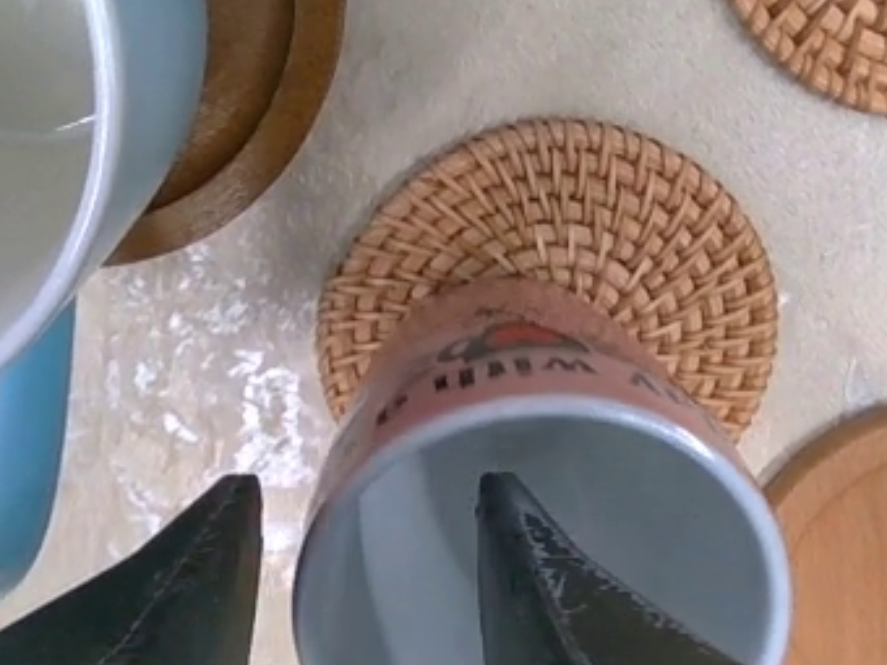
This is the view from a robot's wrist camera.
Distance from the fingertips to the pinkish ceramic mug: 2.6 cm.
To be in line with the woven round coaster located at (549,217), the fingertips should slide 3.5 cm right.
In the gripper's forward direction, the gap from the tips to the woven round coaster measures 7.8 cm.
